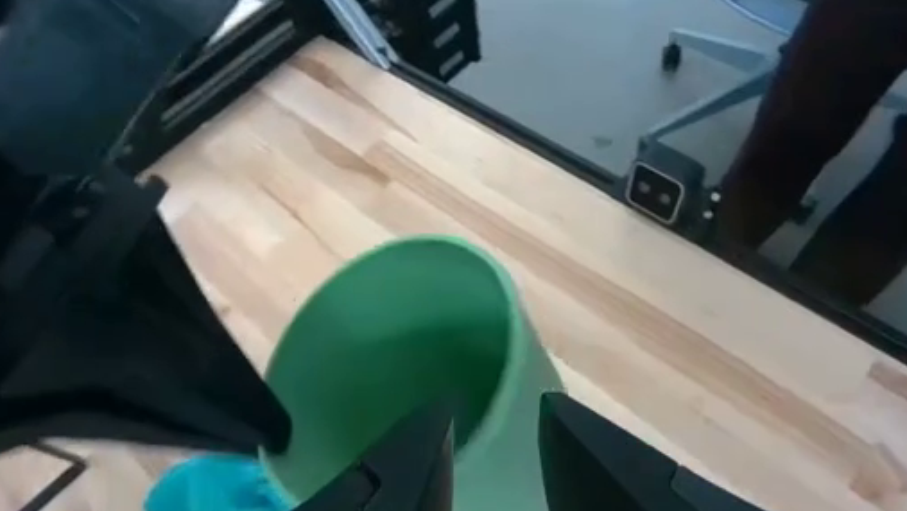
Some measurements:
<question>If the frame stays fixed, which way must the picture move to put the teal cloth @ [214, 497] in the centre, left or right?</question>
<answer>Right</answer>
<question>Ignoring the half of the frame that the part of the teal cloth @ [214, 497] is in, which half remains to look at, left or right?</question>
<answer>Right</answer>
